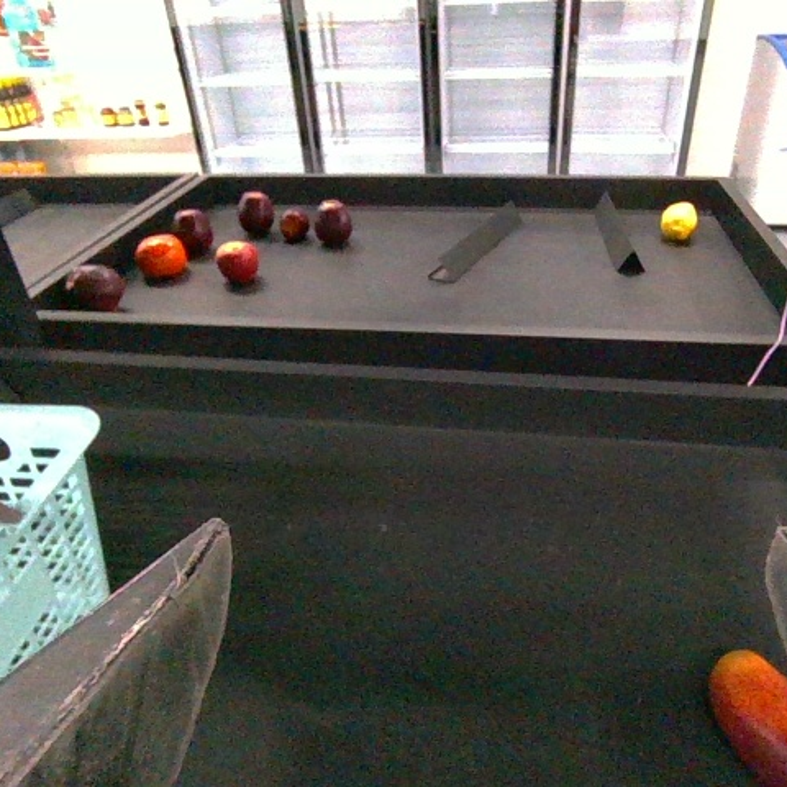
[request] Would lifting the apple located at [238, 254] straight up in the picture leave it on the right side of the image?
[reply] No.
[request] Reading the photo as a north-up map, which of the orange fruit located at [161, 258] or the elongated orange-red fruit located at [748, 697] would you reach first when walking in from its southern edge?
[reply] The elongated orange-red fruit.
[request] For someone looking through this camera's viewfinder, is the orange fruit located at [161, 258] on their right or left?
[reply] Left.
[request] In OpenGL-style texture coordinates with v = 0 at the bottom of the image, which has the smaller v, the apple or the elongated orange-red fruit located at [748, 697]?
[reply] The elongated orange-red fruit.
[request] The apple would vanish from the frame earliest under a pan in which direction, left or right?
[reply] Right.
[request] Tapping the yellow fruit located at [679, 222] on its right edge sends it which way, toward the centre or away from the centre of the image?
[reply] Toward the centre.
